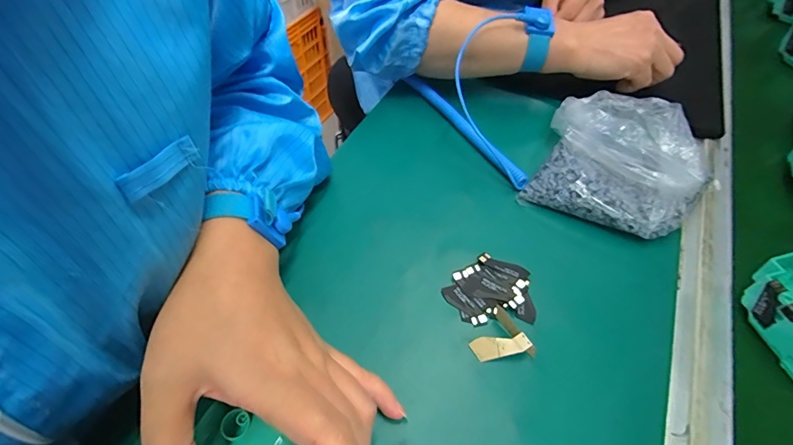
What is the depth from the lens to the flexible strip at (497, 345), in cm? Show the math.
Edges: (472, 352), (528, 338)
Actual size across the line of sight: about 3.8 cm
Size in the image = sqrt((528 - 472)^2 + (352 - 338)^2) = 58 px
Focal length: about 410 px
Distance = focal length * actual size / size in the image = 410 * 3.8 / 58 = 26.9 cm
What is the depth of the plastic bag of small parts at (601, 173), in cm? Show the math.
Edges: (550, 127), (707, 177)
Actual size across the line of sight: about 14.2 cm
Size in the image = sqrt((707 - 550)^2 + (177 - 127)^2) = 165 px
Distance = focal length * actual size / size in the image = 410 * 14.2 / 165 = 35.3 cm
